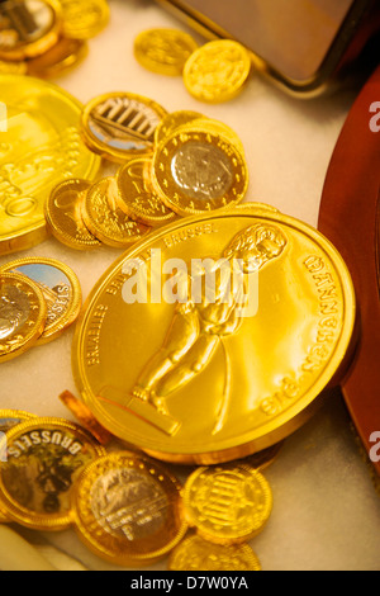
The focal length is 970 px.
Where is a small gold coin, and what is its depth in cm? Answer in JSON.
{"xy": [128, 510], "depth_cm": 30.8}
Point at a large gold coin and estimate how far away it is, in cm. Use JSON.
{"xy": [214, 341], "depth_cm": 32.2}
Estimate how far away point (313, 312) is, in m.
0.319
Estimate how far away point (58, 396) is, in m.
0.329
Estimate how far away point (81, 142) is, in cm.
38.2
